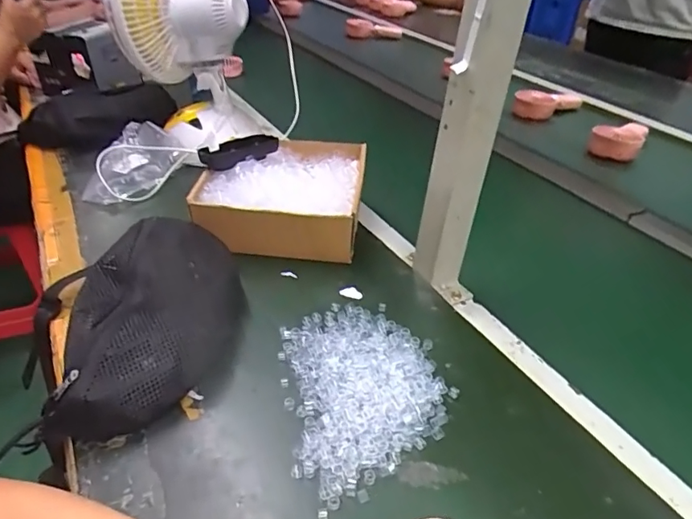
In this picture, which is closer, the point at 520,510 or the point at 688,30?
the point at 520,510

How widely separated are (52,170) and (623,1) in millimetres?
1544

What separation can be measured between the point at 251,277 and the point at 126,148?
0.353 m

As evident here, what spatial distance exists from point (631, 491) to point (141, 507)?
0.377m

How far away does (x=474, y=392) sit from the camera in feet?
1.589

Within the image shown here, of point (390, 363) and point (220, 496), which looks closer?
point (220, 496)

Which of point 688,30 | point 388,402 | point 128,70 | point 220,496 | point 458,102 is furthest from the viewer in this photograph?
point 688,30

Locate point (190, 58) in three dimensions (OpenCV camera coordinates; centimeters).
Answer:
(-23.9, -30.9, 76.9)

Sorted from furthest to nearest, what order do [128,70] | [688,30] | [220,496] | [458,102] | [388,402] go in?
[688,30] → [128,70] → [458,102] → [388,402] → [220,496]

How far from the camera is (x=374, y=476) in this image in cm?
40.8

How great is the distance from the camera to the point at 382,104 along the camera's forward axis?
122.8 cm

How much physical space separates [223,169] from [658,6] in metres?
1.365

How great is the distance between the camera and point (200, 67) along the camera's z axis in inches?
31.10

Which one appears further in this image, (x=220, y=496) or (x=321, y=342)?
(x=321, y=342)

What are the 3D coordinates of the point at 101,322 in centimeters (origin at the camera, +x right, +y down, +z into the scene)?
(-22.0, 5.7, 44.4)

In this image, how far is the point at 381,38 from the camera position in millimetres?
1702

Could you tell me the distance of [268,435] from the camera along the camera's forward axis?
431 mm

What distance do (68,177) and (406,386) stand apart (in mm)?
632

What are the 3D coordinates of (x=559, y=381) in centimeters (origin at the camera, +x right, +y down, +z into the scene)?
(20.4, 11.7, 51.1)

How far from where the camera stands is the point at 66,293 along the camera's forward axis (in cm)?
54.0

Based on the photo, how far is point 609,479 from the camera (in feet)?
1.379

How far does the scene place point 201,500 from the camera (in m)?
0.385

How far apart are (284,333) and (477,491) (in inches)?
8.81
